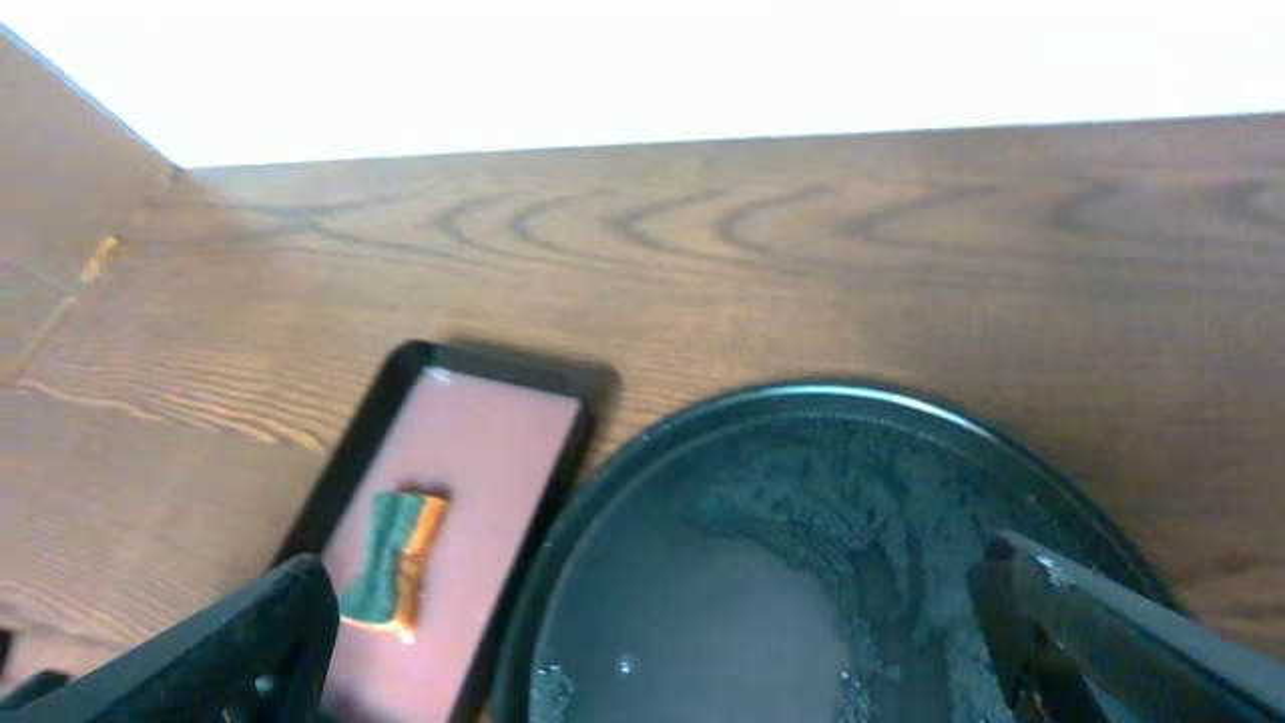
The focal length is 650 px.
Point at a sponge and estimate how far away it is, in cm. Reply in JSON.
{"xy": [382, 595], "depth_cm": 42.7}
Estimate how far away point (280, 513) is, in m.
0.530
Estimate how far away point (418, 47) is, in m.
0.588
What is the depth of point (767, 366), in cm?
45.5
